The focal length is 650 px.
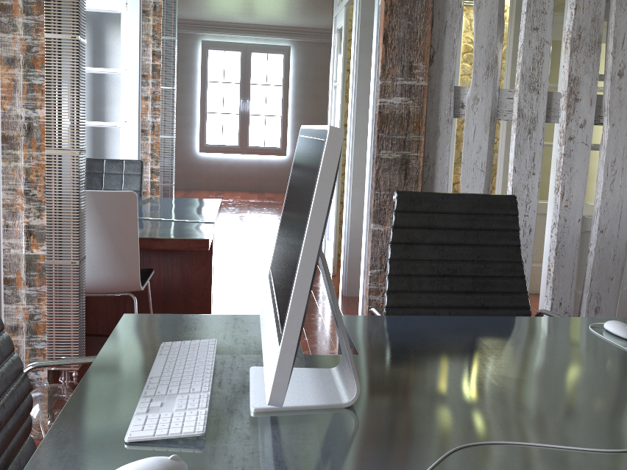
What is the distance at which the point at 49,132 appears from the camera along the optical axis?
2.29 m

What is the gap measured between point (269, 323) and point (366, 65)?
3659 millimetres

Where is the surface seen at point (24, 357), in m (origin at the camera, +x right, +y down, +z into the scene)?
(-1.06, 0.45, 2.44)

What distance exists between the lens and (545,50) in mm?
2401

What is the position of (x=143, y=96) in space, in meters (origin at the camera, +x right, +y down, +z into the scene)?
(-1.38, -1.13, 5.33)

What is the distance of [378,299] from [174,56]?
3.58m

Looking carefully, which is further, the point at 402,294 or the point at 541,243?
the point at 541,243

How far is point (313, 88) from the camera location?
39.0 feet

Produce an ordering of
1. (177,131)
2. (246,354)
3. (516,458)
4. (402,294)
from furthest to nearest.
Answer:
(177,131), (402,294), (246,354), (516,458)

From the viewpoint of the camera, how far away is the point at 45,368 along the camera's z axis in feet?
8.05

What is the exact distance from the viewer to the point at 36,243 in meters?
2.38

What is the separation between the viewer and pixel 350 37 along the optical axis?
575 cm

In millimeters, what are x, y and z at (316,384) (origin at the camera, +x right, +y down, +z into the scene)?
(7, 277, 1221)

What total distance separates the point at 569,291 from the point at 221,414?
1.88m

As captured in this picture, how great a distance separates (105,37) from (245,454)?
528 centimetres

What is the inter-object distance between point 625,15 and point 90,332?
10.2 ft

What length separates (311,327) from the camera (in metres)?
4.03

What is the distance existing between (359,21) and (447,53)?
2286 millimetres

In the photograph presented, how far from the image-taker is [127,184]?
15.9 feet

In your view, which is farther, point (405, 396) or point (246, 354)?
point (246, 354)

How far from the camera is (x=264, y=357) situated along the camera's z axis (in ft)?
3.72

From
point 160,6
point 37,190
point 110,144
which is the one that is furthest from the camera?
point 110,144

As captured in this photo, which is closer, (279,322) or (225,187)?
(279,322)
